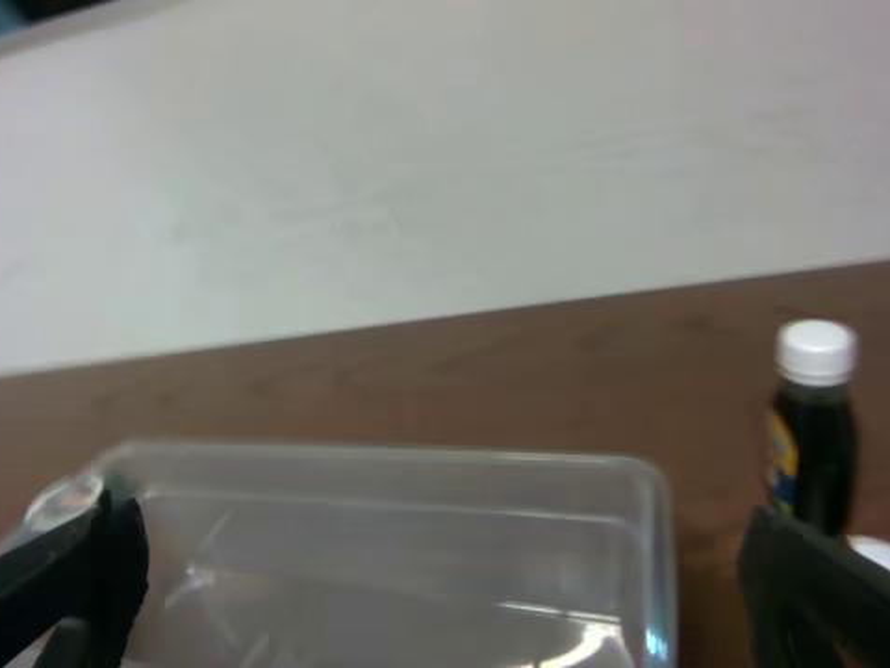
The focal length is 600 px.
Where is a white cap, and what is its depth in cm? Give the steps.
Position in the image: (814, 342)
Edges: (816, 320), (816, 385)
Apparent size = 385 - 320 = 65 px
True size ≈ 3.2 cm
Depth = focal length * true size / apparent size = 600 * 3.2 / 65 = 29.5 cm
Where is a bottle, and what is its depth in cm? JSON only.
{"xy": [811, 420], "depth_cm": 28.7}
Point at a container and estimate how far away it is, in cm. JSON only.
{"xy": [349, 557], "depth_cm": 33.3}
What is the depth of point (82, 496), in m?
0.433
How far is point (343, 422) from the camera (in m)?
0.498
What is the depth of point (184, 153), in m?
0.610
